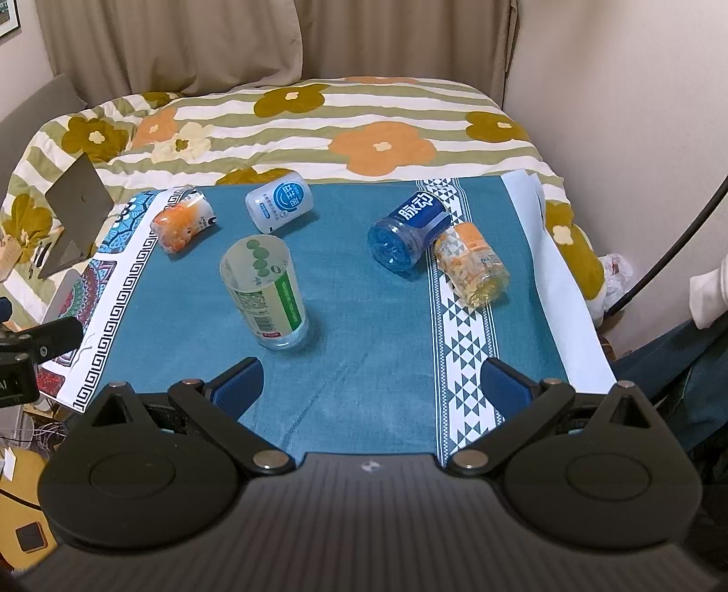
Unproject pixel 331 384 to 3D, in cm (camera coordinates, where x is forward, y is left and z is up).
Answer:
(30.6, 3.6, -9.4)

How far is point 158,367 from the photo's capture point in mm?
309

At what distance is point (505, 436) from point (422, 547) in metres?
0.03

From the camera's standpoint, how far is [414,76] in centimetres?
127.4

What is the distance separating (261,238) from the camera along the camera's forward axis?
28.4 centimetres

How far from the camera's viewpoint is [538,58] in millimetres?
887

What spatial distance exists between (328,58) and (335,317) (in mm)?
1305

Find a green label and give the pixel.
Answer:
[266, 296]

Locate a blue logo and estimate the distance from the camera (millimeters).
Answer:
(280, 205), 388 millimeters

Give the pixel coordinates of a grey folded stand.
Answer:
(75,214)

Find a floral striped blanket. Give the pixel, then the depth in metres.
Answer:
(319,123), 0.926 metres

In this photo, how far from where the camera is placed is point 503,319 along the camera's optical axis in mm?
345

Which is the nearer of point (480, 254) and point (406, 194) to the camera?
point (480, 254)

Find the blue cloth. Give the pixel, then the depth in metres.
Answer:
(364, 328), 0.342 metres

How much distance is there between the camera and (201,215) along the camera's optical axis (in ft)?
1.30

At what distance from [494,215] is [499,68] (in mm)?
1111

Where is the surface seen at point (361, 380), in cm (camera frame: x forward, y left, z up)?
(30.9, 0.8, -9.1)

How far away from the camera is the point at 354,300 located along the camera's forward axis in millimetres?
362

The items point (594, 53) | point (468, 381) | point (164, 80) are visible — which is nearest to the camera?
point (468, 381)

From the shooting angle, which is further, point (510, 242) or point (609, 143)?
point (609, 143)

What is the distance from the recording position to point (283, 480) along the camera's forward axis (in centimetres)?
5.1

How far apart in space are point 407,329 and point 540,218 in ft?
0.70
